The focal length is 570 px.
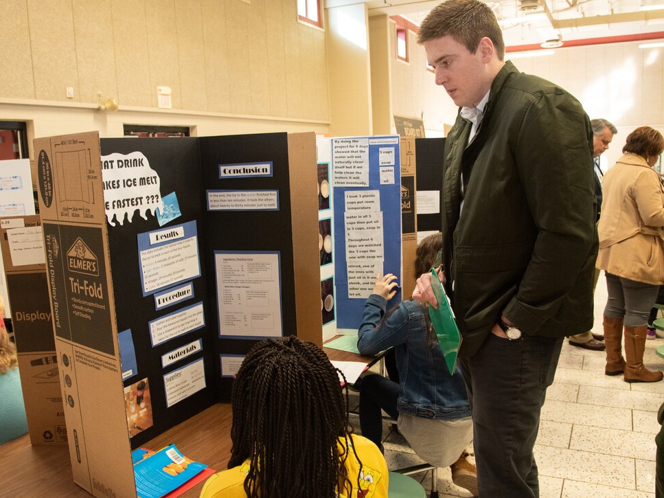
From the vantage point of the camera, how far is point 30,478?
1.59 m

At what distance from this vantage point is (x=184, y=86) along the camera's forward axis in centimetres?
620

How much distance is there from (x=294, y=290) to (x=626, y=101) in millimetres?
15719

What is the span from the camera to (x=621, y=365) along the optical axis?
13.9 ft

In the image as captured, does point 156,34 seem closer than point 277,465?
No

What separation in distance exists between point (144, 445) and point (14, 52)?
151 inches

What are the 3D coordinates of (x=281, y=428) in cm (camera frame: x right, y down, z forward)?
(-10, 35, 110)

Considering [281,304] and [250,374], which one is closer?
[250,374]

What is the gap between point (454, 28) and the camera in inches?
63.6

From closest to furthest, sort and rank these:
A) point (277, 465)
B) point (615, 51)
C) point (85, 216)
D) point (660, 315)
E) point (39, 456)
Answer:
point (277, 465) → point (85, 216) → point (39, 456) → point (660, 315) → point (615, 51)

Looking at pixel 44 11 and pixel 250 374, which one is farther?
pixel 44 11

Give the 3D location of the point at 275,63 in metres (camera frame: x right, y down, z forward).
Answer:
(-0.79, -2.58, 7.89)

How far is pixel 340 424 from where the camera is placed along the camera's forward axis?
3.87 ft

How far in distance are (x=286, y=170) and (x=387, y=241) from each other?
3.06 ft

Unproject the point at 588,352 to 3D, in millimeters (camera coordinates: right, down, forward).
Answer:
(2164, 868, 4829)

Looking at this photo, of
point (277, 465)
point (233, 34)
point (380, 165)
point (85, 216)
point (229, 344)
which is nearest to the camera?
point (277, 465)

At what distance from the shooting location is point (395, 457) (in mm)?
3159

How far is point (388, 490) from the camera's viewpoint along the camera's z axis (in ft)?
6.83

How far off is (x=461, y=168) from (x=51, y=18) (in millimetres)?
4237

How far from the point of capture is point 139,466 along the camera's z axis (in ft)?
5.22

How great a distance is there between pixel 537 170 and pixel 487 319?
443 millimetres

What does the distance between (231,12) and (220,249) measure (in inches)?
229

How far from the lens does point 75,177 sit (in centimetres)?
134
